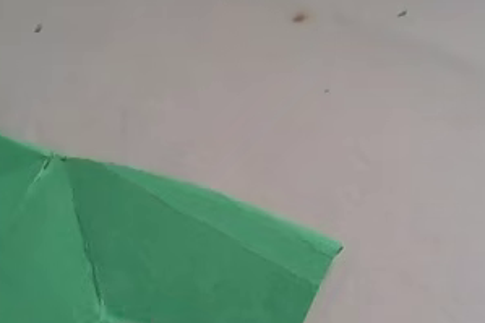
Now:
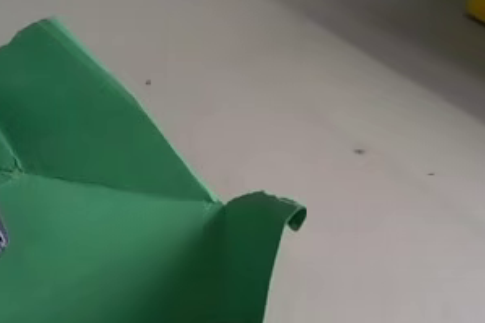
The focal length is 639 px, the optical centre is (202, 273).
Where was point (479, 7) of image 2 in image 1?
out of view
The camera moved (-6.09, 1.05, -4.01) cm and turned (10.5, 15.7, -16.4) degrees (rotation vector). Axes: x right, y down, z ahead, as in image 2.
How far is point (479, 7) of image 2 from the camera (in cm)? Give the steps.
In image 1: out of view, so can't triangulate
Depth by eye ≈ 28.6 cm
